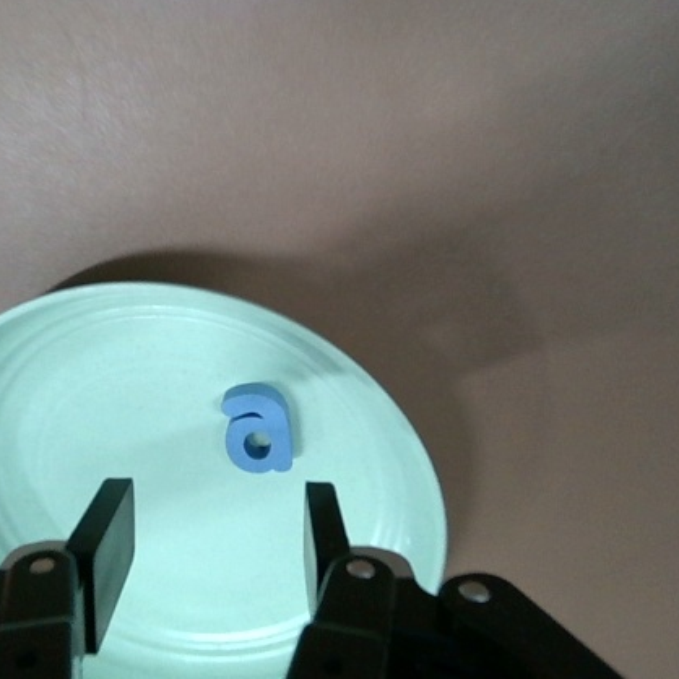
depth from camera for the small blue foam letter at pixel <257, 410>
0.222 m
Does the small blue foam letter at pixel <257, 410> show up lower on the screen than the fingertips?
No
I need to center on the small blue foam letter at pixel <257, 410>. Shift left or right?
Right
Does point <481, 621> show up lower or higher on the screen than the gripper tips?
Lower
